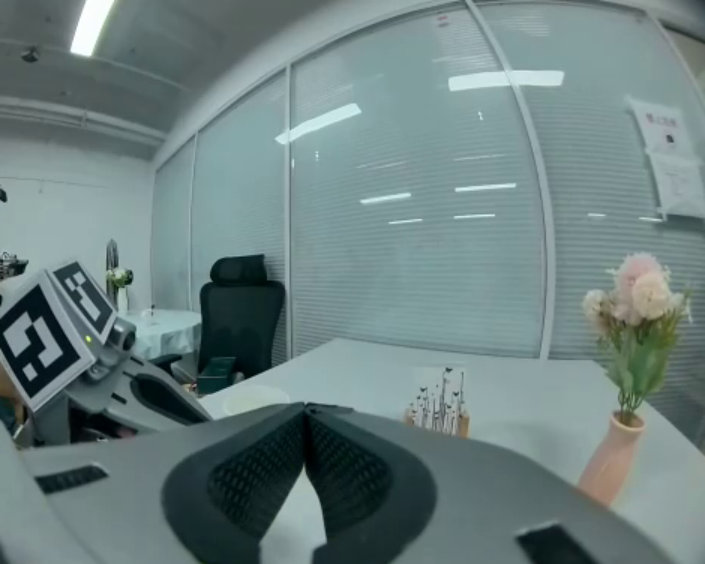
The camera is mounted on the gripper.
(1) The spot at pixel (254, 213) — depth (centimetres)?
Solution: The spot at pixel (254, 213) sits about 124.8 centimetres away.
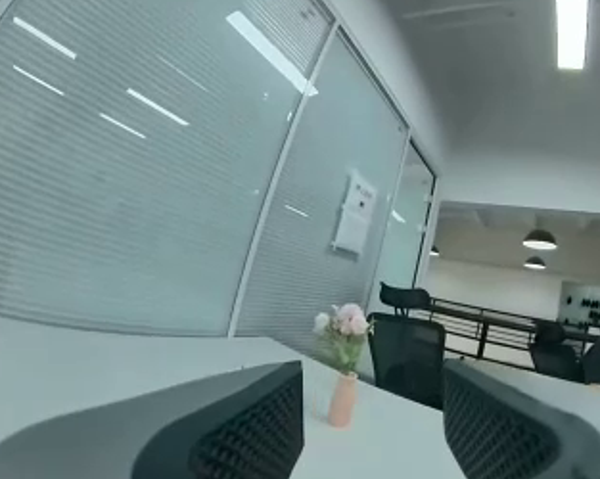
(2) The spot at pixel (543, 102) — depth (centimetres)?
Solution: The spot at pixel (543, 102) sits about 224.3 centimetres away.
